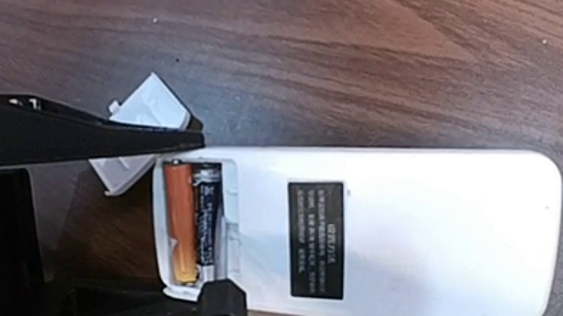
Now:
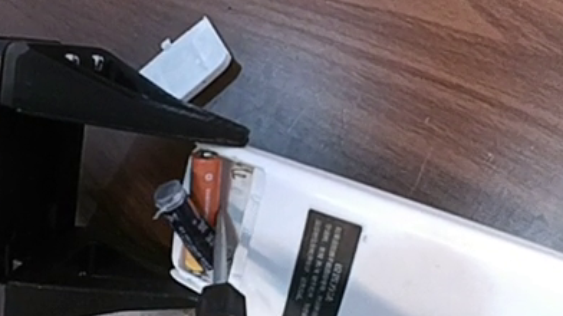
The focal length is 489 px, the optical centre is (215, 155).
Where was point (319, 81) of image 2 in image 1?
[290, 129]
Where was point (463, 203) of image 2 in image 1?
hidden
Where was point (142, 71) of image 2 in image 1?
hidden
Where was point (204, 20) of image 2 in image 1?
[152, 77]
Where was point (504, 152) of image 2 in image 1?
hidden
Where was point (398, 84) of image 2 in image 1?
[375, 121]
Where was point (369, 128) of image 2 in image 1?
hidden
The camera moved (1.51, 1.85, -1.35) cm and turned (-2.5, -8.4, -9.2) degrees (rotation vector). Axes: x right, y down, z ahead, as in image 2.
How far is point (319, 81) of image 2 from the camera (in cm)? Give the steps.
Same point in image 1: (290, 129)
Lens distortion: small
With the camera's turn undone = (290, 129) rotated by (2.5, 8.4, 9.2) degrees = (371, 125)
Disparity in x = 371 - 319 = 52 px
Pixels from centre = 371 - 215 = 156 px
Depth = (focal length * move right - pixels from centre * move ahead) / disparity = (489 * 1.51 - 156 * (-1.35)) / 52 = (738.39 - (-210.6)) / 52 = 948.99 / 52 = 18.2 cm
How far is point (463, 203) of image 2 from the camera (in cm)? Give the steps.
Same point in image 1: hidden, so can't triangulate
Depth by eye ≈ 14.9 cm
